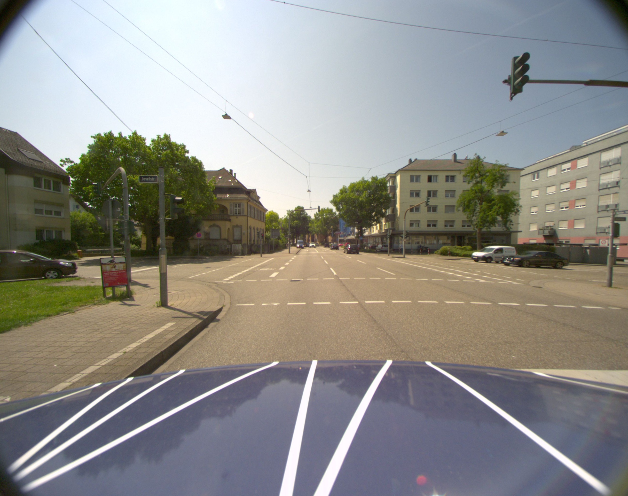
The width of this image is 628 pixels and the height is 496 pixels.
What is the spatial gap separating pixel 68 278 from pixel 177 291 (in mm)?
9868

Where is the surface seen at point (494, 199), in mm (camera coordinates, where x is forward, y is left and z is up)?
(31234, -25334, 7197)

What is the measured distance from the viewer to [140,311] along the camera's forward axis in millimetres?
5786

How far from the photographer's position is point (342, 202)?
1663 inches

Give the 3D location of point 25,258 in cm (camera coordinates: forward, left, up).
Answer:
(1117, 1466, -41)

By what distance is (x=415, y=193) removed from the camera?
41716 mm

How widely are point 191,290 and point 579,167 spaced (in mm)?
64065

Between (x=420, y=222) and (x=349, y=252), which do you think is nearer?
(x=349, y=252)

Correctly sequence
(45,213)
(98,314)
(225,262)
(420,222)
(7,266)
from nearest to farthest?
(98,314)
(7,266)
(225,262)
(45,213)
(420,222)

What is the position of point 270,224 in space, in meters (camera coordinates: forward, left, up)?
(65.48, 13.45, 7.74)

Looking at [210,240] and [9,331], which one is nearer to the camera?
[9,331]

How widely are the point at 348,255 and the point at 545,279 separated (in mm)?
18187

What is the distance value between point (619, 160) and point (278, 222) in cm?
6769

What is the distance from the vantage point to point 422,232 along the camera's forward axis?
136 feet

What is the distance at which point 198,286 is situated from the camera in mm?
9838

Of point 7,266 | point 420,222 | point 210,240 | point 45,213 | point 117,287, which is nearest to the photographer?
point 117,287

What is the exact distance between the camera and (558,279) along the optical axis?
12938 millimetres

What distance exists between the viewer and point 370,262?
19215mm

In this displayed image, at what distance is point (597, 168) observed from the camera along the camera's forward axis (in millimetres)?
37759

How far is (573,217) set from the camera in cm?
4112

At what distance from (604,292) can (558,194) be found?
5181cm

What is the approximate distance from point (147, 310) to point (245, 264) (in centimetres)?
1279

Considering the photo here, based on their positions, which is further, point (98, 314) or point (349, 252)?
point (349, 252)
